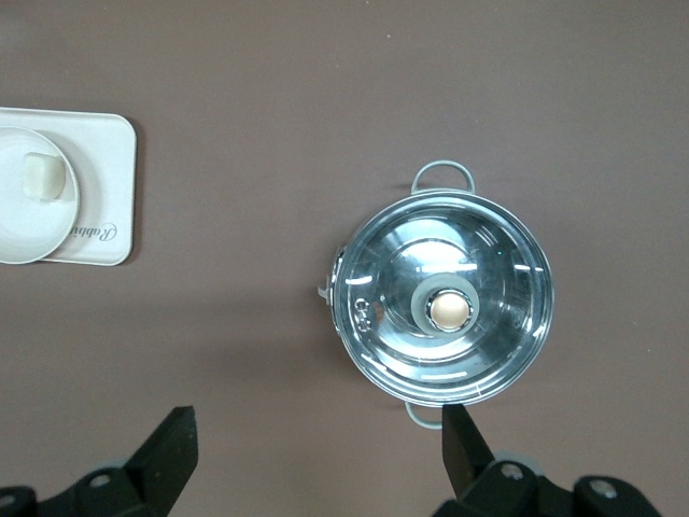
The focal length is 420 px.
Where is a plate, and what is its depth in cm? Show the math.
Position in the image: (34, 226)
Edge pixels: (39, 134), (39, 259)
Span in pixels = 259 - 134 = 125 px
True span ~ 18.4 cm
Distance from the camera = focal length * true span / span in pixels = 420 * 18.4 / 125 = 61.8 cm
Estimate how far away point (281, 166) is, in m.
0.593
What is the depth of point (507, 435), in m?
0.597
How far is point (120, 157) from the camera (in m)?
0.605
